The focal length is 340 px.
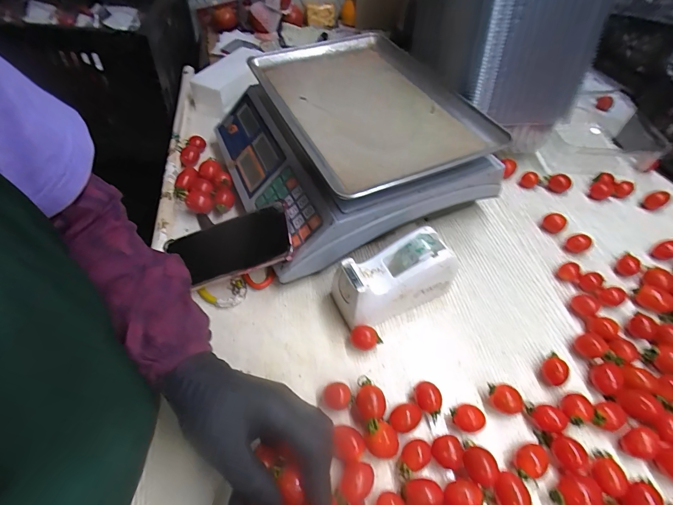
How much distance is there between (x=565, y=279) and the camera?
1.399ft

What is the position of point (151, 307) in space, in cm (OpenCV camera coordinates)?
(-14.6, 4.3, 26.9)

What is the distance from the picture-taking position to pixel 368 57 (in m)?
0.582

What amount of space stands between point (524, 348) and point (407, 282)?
15.0 centimetres

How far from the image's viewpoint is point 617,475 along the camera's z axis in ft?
0.950

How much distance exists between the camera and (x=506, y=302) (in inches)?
16.36

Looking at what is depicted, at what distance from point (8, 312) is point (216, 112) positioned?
58.9 centimetres

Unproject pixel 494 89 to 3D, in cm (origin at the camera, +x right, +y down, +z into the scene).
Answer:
(21.7, -22.3, 46.9)

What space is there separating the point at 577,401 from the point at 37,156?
48.5 cm

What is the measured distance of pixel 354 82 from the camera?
51.8cm

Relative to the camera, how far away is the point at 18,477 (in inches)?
6.70

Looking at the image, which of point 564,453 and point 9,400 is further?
point 564,453

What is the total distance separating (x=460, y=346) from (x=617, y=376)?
14.9 centimetres

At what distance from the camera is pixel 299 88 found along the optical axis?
506mm

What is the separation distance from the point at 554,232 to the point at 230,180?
0.468 meters

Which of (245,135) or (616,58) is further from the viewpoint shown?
(616,58)

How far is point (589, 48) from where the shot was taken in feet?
1.387

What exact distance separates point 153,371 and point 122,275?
0.272ft

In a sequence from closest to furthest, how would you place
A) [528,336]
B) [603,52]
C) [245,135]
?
1. [528,336]
2. [245,135]
3. [603,52]

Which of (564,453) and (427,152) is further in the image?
(427,152)

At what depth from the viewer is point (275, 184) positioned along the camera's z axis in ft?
1.480

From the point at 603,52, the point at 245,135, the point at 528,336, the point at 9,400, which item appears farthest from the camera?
the point at 603,52

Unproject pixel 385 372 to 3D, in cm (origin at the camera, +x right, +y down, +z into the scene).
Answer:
(5.2, 12.8, 36.2)
